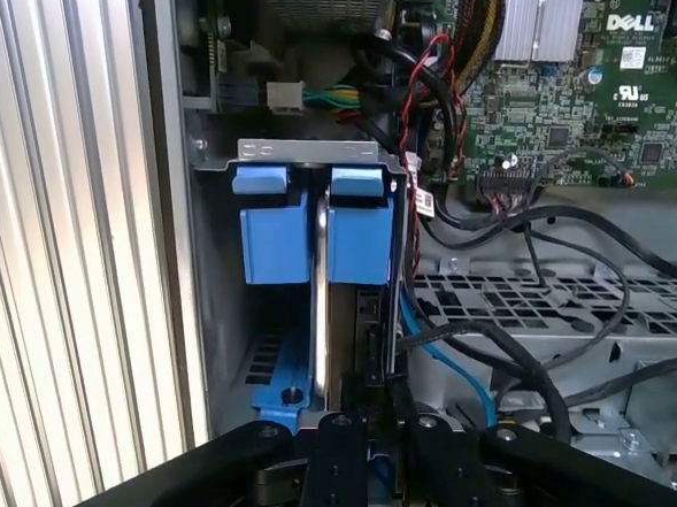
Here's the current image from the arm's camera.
How far away from the viewer does the point at (200, 186) sit?
1. 14 centimetres
2. 23 centimetres
1
Is the point at (584, 315) or is the disk at (321, 306) the farther one from the camera?
1. the disk at (321, 306)
2. the point at (584, 315)
2
What distance separates the disk at (321, 306) from the point at (584, 315)?
1. 10 centimetres
2. 16 centimetres
3. 27 centimetres
4. 6 centimetres
2
If you measured straight from the point at (335, 6) to the point at (91, 366) with a ruler, what would you get?
1. 15 centimetres
2. 30 centimetres
2
Say the depth of the point at (285, 248).
1. 8 centimetres
2. 15 centimetres
2
